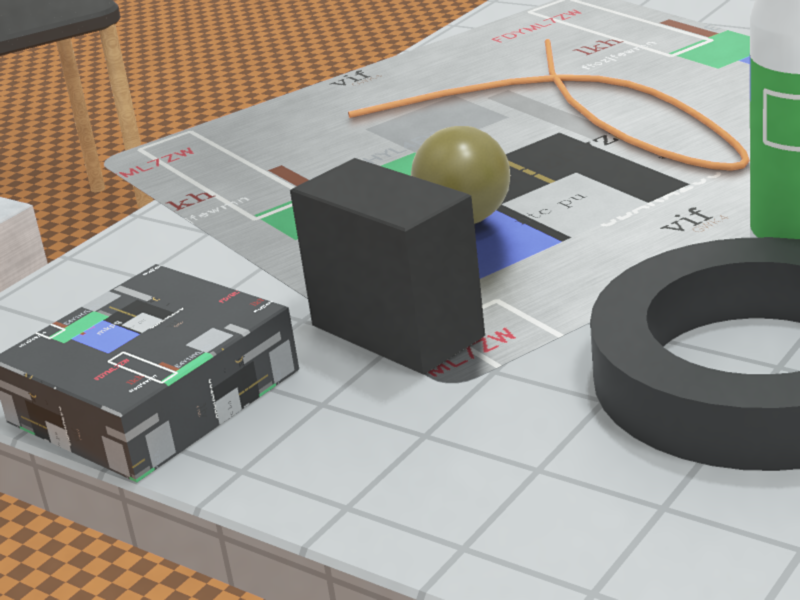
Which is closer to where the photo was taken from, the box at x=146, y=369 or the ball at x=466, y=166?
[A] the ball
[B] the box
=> B
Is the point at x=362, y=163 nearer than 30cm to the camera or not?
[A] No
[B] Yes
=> A
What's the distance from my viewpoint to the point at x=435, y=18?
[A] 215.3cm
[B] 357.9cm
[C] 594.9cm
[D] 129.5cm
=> B
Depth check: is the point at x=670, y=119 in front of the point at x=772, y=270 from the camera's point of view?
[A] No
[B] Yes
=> A
